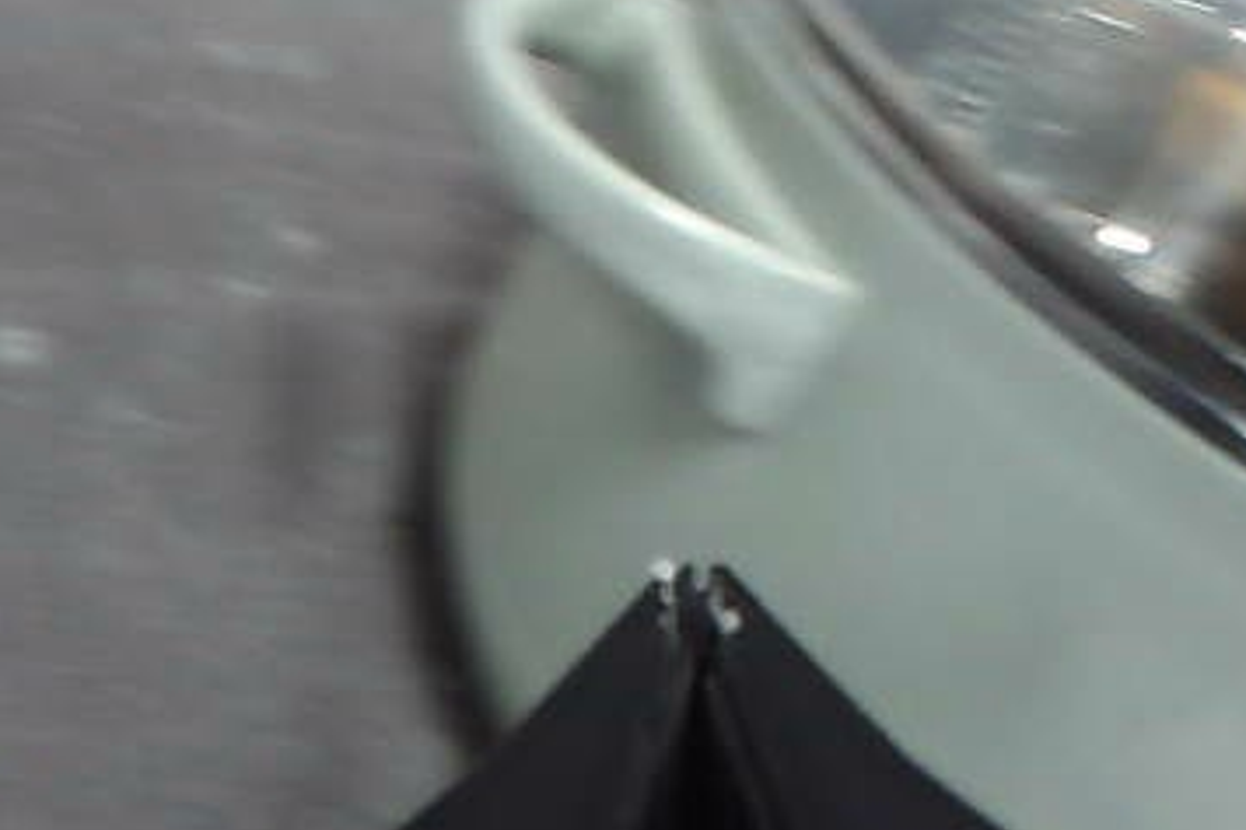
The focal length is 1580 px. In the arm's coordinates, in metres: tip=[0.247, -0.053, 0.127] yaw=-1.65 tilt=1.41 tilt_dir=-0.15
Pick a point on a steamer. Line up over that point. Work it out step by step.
Steamer: pixel (946, 541)
Where the gripper would land: below the image
Error right in the image ≈ 0.040 m
Error up in the image ≈ 0.049 m
Image right, in the arm's axes = (cos(yaw), sin(yaw)) = (cos(-1.65), sin(-1.65)) = (-0.079, -0.997)
Image up, in the arm's axes = (-sin(yaw), cos(yaw)) = (0.997, -0.079)
Move = error right × image right + error up × image up = 0.040 × (-0.079, -0.997) + 0.049 × (0.997, -0.079) = (0.046, -0.044) m
New position = tip + move = (0.247, -0.053) + (0.046, -0.044) = (0.293, -0.097) m
Length of the move = √(0.046² + (-0.044)²) = 0.064 m
Lined up before moving (within 0.02 m)? 0.064 ≥ 0.02, so no
